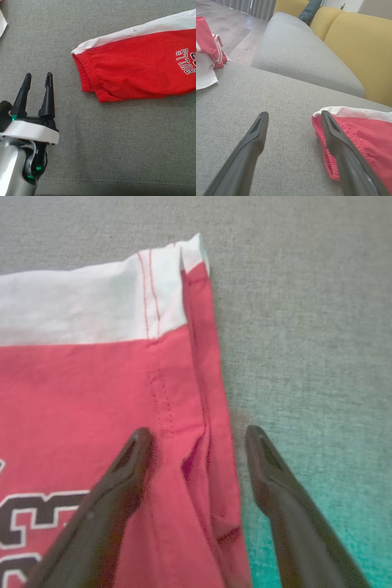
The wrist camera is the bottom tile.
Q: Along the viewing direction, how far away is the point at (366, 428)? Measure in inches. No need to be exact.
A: 4 in
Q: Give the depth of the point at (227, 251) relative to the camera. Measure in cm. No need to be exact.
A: 14 cm
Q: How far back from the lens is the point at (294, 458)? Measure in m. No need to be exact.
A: 0.09 m
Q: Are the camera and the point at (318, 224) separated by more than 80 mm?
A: yep
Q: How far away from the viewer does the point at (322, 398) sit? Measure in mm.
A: 101 mm
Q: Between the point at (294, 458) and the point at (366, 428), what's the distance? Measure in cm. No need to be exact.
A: 3 cm
